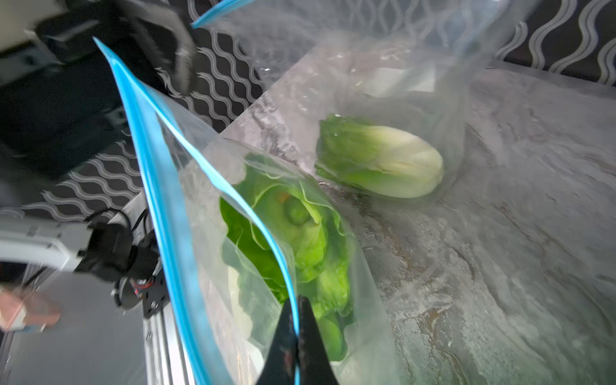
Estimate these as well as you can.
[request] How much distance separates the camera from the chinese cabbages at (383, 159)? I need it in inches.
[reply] ~11.5 in
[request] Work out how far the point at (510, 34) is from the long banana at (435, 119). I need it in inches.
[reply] The camera can't see the long banana from here.
